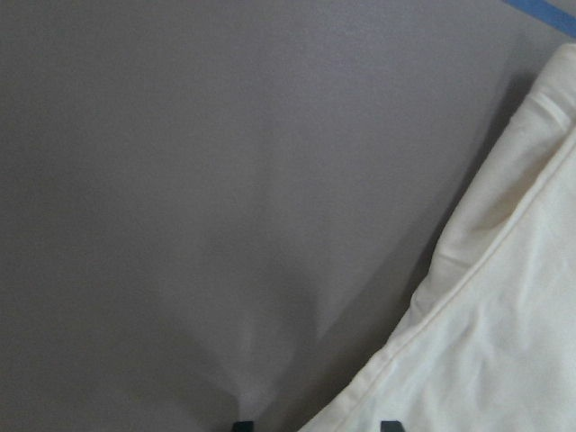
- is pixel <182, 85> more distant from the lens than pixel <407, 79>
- no
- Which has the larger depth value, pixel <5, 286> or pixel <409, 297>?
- pixel <409, 297>
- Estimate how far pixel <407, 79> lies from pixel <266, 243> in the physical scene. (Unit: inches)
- 3.5 inches
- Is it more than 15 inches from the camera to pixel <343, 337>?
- no
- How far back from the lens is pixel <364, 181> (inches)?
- 6.6 inches
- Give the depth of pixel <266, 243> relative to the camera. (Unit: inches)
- 6.1 inches
